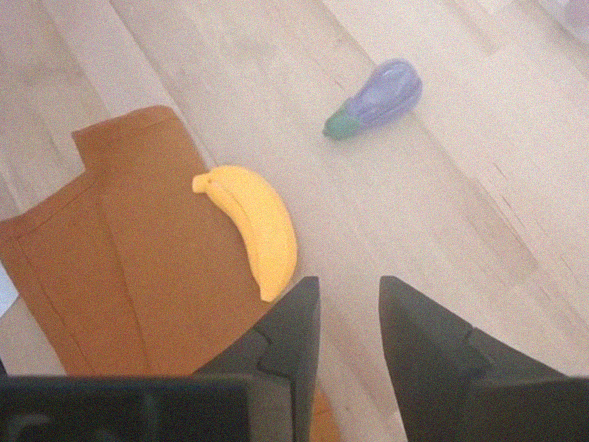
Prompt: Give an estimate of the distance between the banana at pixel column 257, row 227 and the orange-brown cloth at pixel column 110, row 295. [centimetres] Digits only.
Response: 11.7

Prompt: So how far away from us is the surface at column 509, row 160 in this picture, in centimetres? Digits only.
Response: 26.7

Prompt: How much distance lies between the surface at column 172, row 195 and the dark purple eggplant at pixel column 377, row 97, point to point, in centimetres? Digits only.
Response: 15.6

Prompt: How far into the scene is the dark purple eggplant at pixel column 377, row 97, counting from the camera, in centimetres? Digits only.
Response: 26.0

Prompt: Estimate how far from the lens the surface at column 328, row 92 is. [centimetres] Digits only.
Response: 29.5

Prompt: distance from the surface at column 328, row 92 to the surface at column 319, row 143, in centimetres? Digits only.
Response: 4.0

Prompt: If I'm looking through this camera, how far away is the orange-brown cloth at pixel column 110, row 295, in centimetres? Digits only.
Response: 28.0

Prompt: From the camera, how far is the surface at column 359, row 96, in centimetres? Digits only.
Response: 26.4

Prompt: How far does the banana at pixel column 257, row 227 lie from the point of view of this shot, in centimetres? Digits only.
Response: 25.3

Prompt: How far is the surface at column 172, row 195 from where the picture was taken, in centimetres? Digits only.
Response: 28.3

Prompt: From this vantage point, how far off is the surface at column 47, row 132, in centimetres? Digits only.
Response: 31.9

